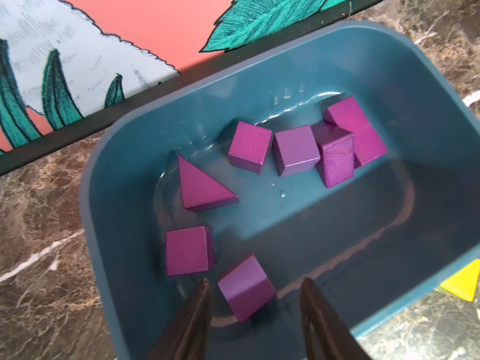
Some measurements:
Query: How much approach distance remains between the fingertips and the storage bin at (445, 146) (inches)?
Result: Estimated 3.0 inches.
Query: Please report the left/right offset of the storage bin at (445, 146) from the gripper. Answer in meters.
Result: 0.139 meters to the right, approximately.
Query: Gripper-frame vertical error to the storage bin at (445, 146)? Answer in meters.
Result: It's 0.039 meters up.
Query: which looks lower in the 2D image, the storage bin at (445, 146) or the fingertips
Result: In the 2D image, the fingertips appear lower than the storage bin at (445, 146).
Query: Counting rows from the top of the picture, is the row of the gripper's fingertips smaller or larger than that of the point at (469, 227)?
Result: The row number is larger for the gripper's fingertips.
